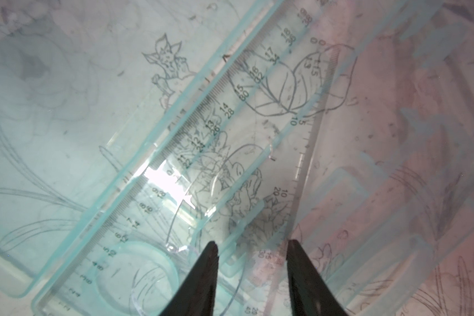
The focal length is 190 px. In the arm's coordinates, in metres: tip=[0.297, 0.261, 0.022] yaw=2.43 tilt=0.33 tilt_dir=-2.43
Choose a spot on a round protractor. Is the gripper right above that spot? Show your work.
Round protractor: at (135, 287)
Spot straight below the gripper: (252, 236)
Gap right in the image ≈ -0.069 m
Gap up in the image ≈ -0.029 m
Image right, in the arm's axes = (cos(yaw), sin(yaw)) = (cos(2.43), sin(2.43)) = (-0.757, 0.653)
Image up, in the arm's axes = (-sin(yaw), cos(yaw)) = (-0.653, -0.757)
Move = gap right × image right + gap up × image up = -0.069 × (-0.757, 0.653) + (-0.029) × (-0.653, -0.757) = (0.071, -0.023) m
New position = tip + move = (0.297, 0.261) + (0.071, -0.023) = (0.368, 0.238) m
Distance to move = √(0.071² + (-0.023)²) = 0.075 m
Lined up (within 0.02 m)? 0.075 ≥ 0.02, so no
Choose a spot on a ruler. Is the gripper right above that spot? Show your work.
Ruler: at (217, 182)
Spot straight below the gripper: (252, 236)
Gap right in the image ≈ -0.020 m
Gap up in the image ≈ 0.031 m
Image right, in the arm's axes = (cos(yaw), sin(yaw)) = (cos(2.43), sin(2.43)) = (-0.757, 0.653)
Image up, in the arm's axes = (-sin(yaw), cos(yaw)) = (-0.653, -0.757)
Move = gap right × image right + gap up × image up = -0.020 × (-0.757, 0.653) + 0.031 × (-0.653, -0.757) = (-0.005, -0.037) m
New position = tip + move = (0.297, 0.261) + (-0.005, -0.037) = (0.292, 0.224) m
Distance to move = √((-0.005)² + (-0.037)²) = 0.037 m
Lined up (within 0.02 m)? 0.037 ≥ 0.02, so no
